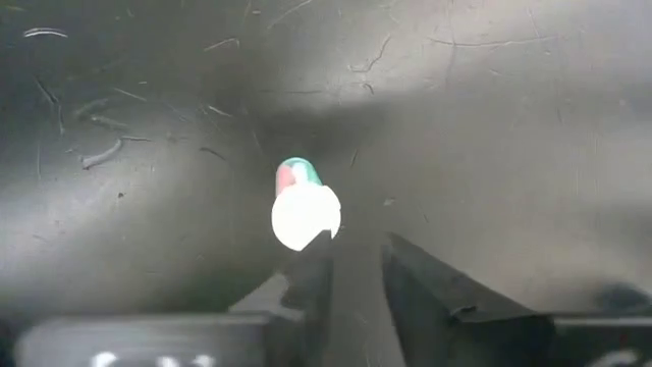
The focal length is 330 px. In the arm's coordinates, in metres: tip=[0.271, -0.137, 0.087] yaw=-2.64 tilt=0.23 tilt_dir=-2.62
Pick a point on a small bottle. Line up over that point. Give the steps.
Small bottle: pixel (307, 207)
Going straight down, the gripper lands at: (316, 176)
Gap right in the image ≈ -0.014 m
Gap up in the image ≈ 0.005 m, after correcting for the viewing angle (in raw pixels, the point is below the landing spot)
Image right, in the arm's axes = (cos(yaw), sin(yaw)) = (cos(-2.64), sin(-2.64)) = (-0.877, -0.481)
Image up, in the arm's axes = (-sin(yaw), cos(yaw)) = (0.481, -0.877)
Move = gap right × image right + gap up × image up = -0.014 × (-0.877, -0.481) + 0.005 × (0.481, -0.877) = (0.015, 0.002) m
Target = tip + move = (0.271, -0.137) + (0.015, 0.002) = (0.286, -0.135) m
Length of the move = √(0.015² + 0.002²) = 0.015 m
Lined up to begin with (within 0.02 m)? 0.015 < 0.02, so yes
